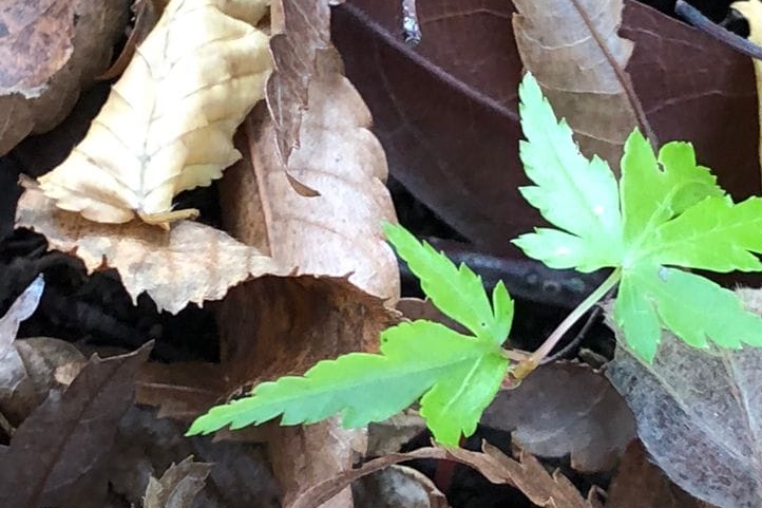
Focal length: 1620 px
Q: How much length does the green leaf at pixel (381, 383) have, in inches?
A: Roughly 1.3 inches.
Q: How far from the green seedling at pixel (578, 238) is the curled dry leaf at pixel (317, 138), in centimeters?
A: My estimate is 3.5 centimeters.
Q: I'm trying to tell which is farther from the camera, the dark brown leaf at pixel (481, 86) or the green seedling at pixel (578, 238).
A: Looks like the dark brown leaf.
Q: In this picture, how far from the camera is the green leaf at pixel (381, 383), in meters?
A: Its depth is about 0.169 meters.
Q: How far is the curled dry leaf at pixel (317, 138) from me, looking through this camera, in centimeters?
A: About 19.1 centimeters.
